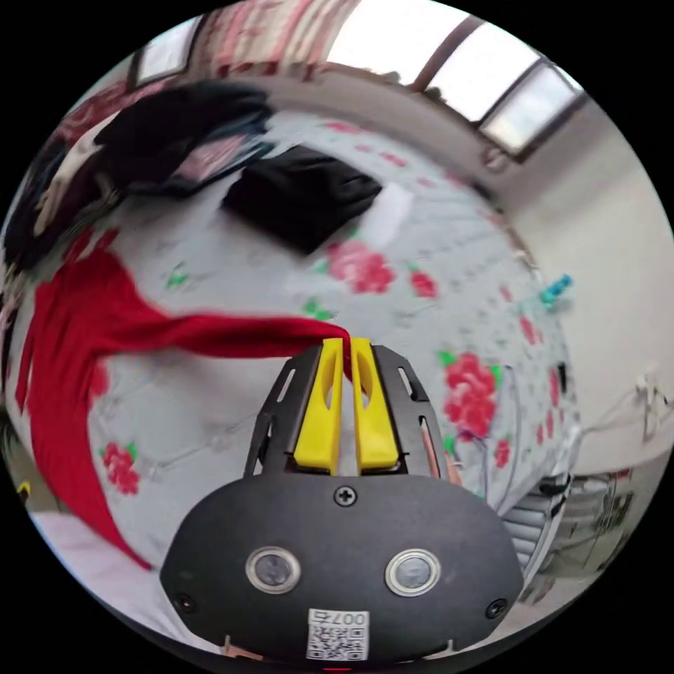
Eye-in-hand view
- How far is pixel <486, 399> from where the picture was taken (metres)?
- 0.367 metres
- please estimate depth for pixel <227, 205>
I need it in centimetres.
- 29.2 centimetres
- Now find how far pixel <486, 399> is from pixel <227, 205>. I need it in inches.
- 27.3 inches
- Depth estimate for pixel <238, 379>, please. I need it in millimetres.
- 245 millimetres
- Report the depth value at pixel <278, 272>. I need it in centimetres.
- 30.2 centimetres
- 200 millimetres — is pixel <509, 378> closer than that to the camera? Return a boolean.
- false
